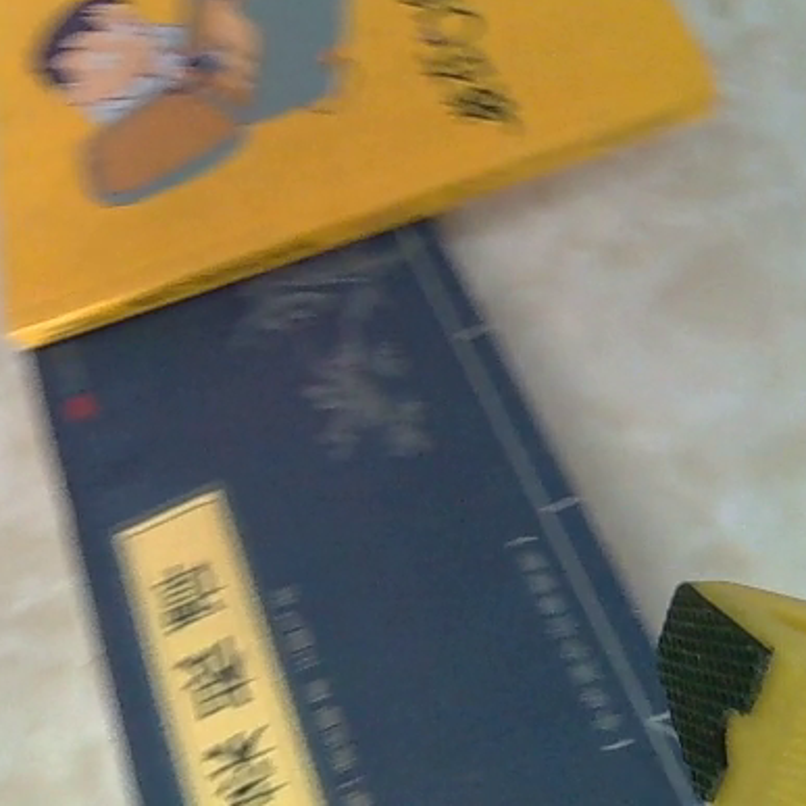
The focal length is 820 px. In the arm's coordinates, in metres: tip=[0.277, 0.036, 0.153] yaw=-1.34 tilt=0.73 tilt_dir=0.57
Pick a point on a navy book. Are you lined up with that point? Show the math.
Navy book: pixel (346, 577)
Spot straight below the gripper: (421, 562)
Offset right in the image ~ -0.019 m
Offset up in the image ~ -0.004 m
Image right, in the arm's axes = (cos(yaw), sin(yaw)) = (cos(-1.34), sin(-1.34)) = (0.229, -0.973)
Image up, in the arm's axes = (-sin(yaw), cos(yaw)) = (0.973, 0.229)
Move = offset right * image right + offset up * image up = -0.019 * (0.229, -0.973) + (-0.004) * (0.973, 0.229) = (-0.008, 0.018) m
Target = tip + move = (0.277, 0.036) + (-0.008, 0.018) = (0.269, 0.054) m
Distance to move = sqrt((-0.008)**2 + 0.018**2) = 0.01970 m
Lined up (within 0.02 m)? 0.01970 < 0.02, so yes
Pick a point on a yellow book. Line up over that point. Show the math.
Yellow book: pixel (325, 78)
Spot straight below the gripper: (421, 562)
Offset right in the image ~ -0.022 m
Offset up in the image ~ 0.137 m
Image right, in the arm's axes = (cos(yaw), sin(yaw)) = (cos(-1.34), sin(-1.34)) = (0.229, -0.973)
Image up, in the arm's axes = (-sin(yaw), cos(yaw)) = (0.973, 0.229)
Move = offset right * image right + offset up * image up = -0.022 * (0.229, -0.973) + 0.137 * (0.973, 0.229) = (0.128, 0.053) m
Target = tip + move = (0.277, 0.036) + (0.128, 0.053) = (0.405, 0.089) m
Distance to move = sqrt(0.128**2 + 0.053**2) = 0.139 m
Already lined up (within 0.02 m)? 0.139 >= 0.02, so no
